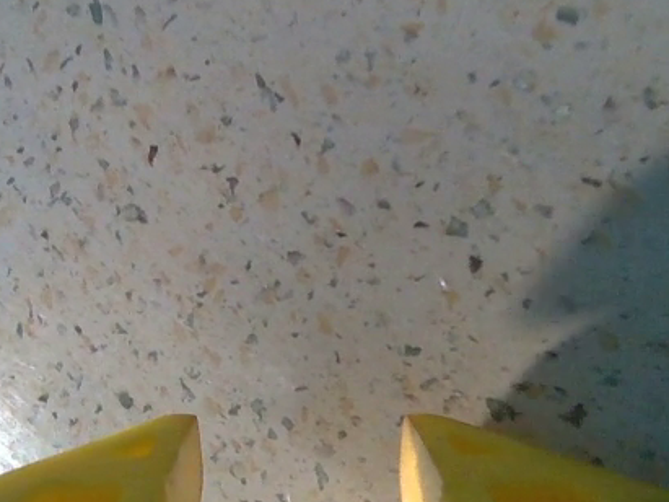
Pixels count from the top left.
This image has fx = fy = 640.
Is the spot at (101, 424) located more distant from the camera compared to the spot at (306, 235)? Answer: Yep.
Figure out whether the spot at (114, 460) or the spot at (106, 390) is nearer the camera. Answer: spot at (114, 460)
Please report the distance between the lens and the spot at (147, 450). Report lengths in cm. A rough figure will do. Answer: 8
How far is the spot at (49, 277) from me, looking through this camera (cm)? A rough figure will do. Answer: 13
